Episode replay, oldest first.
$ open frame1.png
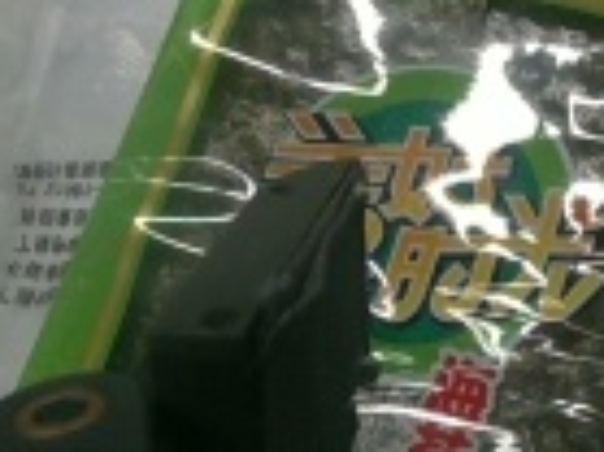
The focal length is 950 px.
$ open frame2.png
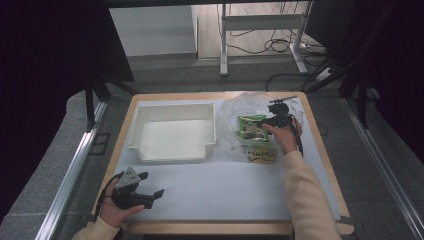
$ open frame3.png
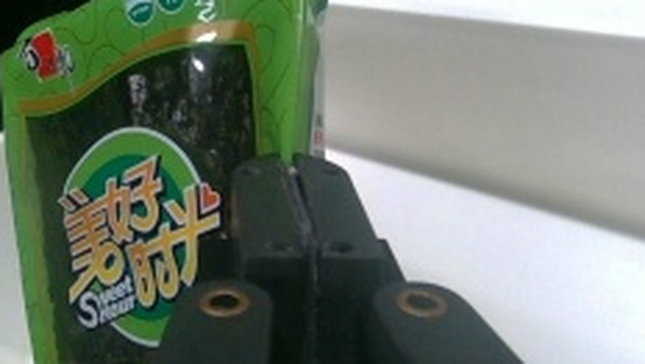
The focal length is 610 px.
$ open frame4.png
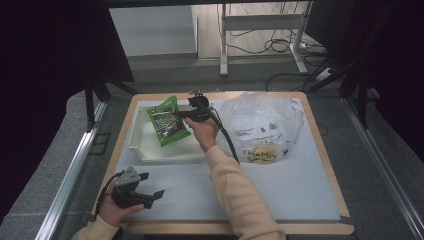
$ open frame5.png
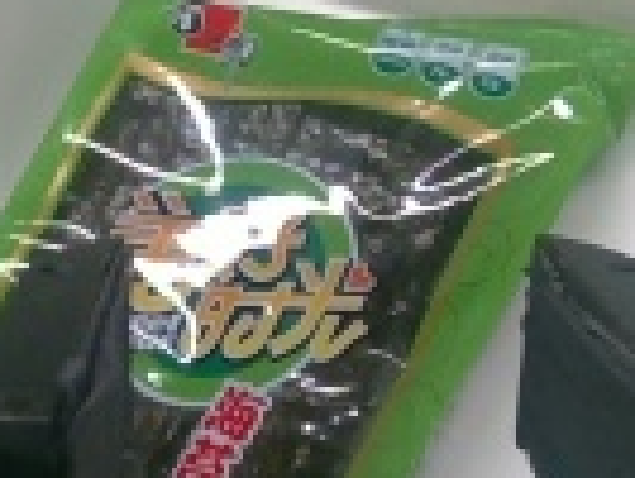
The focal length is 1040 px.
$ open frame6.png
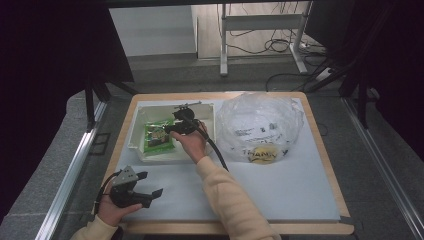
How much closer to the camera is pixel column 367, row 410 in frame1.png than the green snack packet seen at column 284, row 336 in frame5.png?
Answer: 0.037 m
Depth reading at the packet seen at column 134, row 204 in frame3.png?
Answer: About 0.128 m
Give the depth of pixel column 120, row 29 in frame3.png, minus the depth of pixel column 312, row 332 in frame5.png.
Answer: -0.051 m
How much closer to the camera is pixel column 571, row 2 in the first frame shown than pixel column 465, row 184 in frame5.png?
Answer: 0.043 m
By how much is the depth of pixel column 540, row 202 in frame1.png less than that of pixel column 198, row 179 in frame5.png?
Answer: 0.063 m
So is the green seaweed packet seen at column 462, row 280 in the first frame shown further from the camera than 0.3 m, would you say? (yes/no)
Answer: No
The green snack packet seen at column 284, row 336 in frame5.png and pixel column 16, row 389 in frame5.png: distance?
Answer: About 0.106 m
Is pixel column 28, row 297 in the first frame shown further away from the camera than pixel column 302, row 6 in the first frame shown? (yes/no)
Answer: Yes
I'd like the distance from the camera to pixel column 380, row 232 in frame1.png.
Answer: About 0.149 m
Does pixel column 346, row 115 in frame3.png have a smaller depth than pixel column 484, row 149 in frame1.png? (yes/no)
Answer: No
